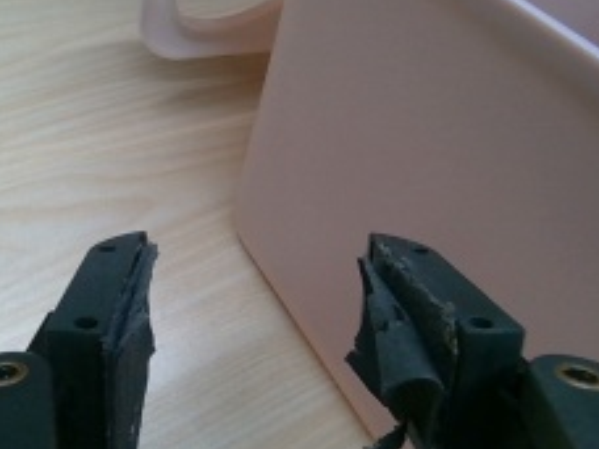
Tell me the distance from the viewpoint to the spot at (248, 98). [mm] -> 297
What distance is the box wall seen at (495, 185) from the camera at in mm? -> 124
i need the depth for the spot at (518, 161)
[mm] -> 118
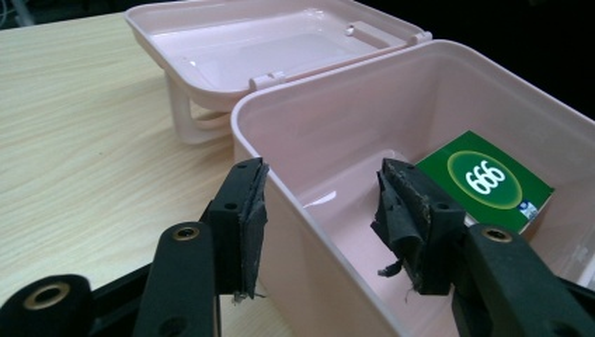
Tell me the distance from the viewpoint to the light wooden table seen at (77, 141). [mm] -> 275
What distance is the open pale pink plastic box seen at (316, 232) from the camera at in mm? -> 94
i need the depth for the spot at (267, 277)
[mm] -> 199
